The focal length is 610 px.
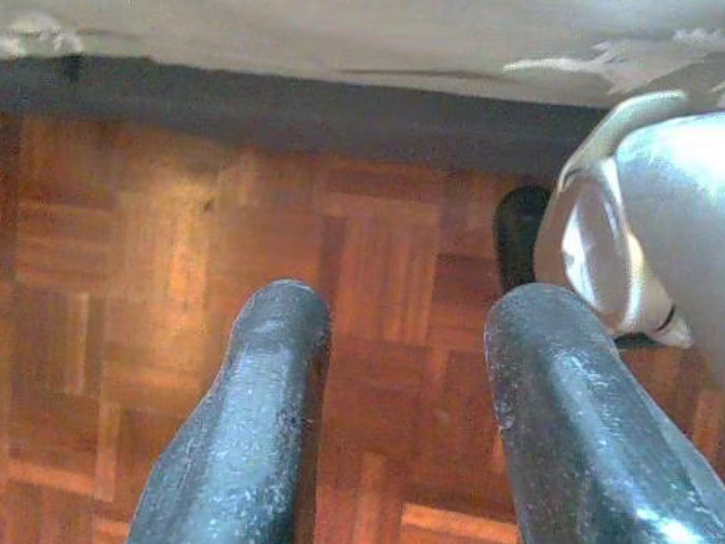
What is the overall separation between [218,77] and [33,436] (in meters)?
0.612

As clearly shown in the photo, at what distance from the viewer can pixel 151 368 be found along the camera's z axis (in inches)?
27.96

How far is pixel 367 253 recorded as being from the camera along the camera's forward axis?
64.8cm

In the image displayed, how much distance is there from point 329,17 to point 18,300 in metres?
0.653

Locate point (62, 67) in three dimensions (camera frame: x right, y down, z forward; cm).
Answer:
(-18.7, -12.8, 37.0)

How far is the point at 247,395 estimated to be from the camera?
65 millimetres

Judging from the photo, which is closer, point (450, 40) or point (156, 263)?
point (450, 40)

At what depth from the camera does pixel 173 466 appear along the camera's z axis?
60mm

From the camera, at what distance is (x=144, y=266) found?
700 mm

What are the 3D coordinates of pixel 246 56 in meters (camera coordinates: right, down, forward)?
(-0.062, -0.116, 0.320)

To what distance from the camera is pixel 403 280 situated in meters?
0.644

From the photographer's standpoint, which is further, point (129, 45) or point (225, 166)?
point (225, 166)

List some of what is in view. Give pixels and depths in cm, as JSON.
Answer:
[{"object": "parquet floor", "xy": [110, 303], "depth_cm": 71.2}]

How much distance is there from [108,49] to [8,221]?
483 millimetres

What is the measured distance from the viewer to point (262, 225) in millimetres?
669

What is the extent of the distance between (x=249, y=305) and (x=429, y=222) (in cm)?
55.0

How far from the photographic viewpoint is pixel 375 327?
2.152 feet

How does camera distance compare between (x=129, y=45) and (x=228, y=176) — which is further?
(x=228, y=176)
